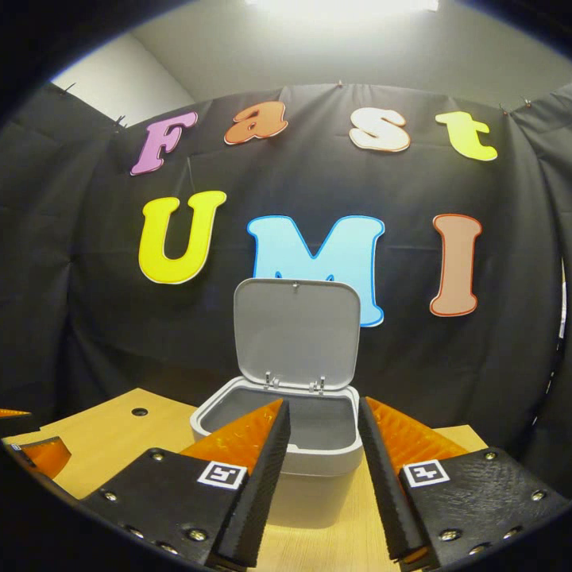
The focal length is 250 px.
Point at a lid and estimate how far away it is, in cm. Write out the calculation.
Position in the image: (294, 314)
Edges: (234, 330), (358, 337)
Span in the image = √((358 - 234)² + (337 - 330)²) = 124 px
True span ≈ 18.2 cm
Distance from the camera = focal length × true span / span in the image = 250 × 18.2 / 124 = 36.7 cm
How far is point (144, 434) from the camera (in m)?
0.434
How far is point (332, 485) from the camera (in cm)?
21.8
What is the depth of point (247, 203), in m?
0.598
